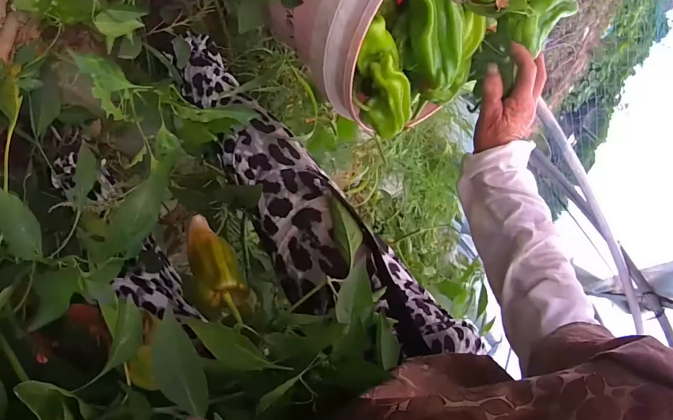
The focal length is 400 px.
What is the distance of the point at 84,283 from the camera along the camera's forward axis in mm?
223

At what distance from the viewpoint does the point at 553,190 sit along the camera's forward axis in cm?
120.1

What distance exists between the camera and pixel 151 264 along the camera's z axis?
19.62 inches

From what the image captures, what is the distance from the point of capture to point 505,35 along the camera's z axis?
0.422 metres

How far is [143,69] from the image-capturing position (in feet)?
1.813

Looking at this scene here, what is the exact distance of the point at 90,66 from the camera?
0.883 ft

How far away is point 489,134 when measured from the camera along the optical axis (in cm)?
39.7

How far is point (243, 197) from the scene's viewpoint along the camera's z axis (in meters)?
0.490

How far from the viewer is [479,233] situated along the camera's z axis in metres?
0.412
